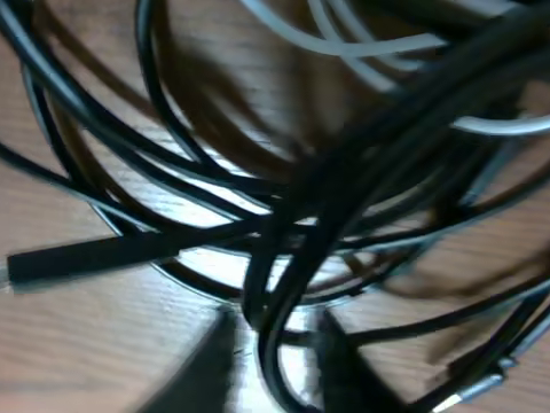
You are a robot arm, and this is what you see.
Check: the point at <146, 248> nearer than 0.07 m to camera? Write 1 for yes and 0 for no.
0
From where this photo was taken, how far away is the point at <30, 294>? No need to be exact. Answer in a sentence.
From where the picture was taken, the point at <30, 294> is about 0.16 m away.
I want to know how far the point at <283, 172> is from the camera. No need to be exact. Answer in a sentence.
The camera is separated from the point at <283, 172> by 0.12 m.
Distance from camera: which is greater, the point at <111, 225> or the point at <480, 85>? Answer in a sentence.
Between the point at <111, 225> and the point at <480, 85>, the one lying at greater depth is the point at <111, 225>.
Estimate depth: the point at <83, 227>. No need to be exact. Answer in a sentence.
The distance between the camera and the point at <83, 227> comes out to 0.14 m.
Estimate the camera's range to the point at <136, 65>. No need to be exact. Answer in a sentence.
In camera coordinates, the point at <136, 65> has a depth of 0.11 m.
